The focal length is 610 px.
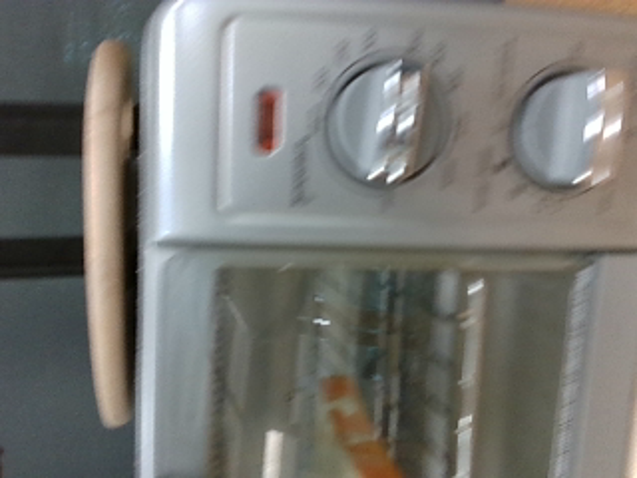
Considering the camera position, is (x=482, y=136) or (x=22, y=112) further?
(x=22, y=112)

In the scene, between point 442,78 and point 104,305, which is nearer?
point 442,78

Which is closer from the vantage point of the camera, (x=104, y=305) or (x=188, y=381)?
(x=188, y=381)

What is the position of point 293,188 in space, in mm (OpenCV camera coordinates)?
(-11, -16, 196)

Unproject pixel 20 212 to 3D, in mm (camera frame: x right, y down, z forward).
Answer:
(-251, -21, 500)

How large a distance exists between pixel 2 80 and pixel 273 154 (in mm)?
409

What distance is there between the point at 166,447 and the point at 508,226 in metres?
0.141

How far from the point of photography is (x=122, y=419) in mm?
310

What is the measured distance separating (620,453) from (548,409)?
3.1 centimetres

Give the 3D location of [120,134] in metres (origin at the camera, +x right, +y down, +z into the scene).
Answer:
(-0.082, -0.041, 0.240)

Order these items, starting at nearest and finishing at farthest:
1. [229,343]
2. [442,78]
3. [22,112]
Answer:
[442,78], [229,343], [22,112]

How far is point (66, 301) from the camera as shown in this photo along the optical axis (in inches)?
20.69

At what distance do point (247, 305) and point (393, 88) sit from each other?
0.304ft

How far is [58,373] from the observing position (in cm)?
54.5

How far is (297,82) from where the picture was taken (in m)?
0.191

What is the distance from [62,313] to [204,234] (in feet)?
1.267

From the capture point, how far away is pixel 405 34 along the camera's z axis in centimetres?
19.1

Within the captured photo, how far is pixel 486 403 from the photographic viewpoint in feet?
0.769

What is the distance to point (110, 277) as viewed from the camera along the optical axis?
0.248 meters

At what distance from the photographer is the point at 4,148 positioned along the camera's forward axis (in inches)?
12.80

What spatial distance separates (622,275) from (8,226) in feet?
1.518

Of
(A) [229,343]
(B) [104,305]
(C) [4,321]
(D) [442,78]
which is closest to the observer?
(D) [442,78]

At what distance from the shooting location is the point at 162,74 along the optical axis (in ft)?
0.632
